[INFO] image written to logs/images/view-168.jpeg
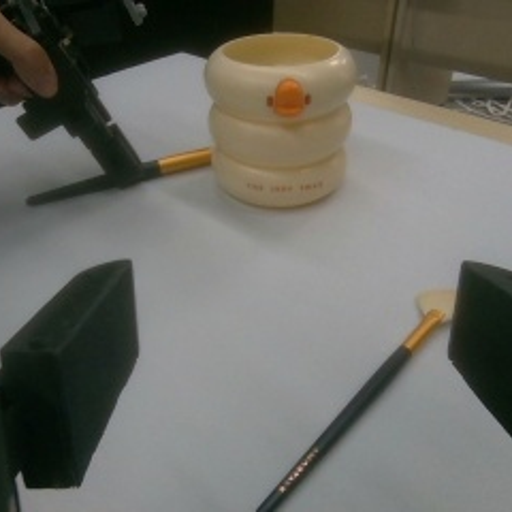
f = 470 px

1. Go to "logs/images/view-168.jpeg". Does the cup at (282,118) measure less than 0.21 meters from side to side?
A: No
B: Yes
B
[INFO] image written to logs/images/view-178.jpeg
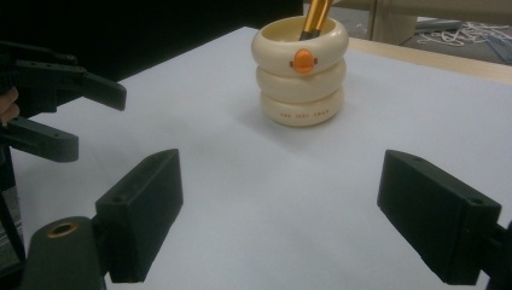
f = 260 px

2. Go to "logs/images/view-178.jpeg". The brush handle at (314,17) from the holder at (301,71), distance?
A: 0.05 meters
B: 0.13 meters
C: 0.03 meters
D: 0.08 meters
D
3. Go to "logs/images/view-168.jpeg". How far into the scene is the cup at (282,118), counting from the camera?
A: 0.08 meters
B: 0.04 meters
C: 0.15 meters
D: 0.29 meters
D
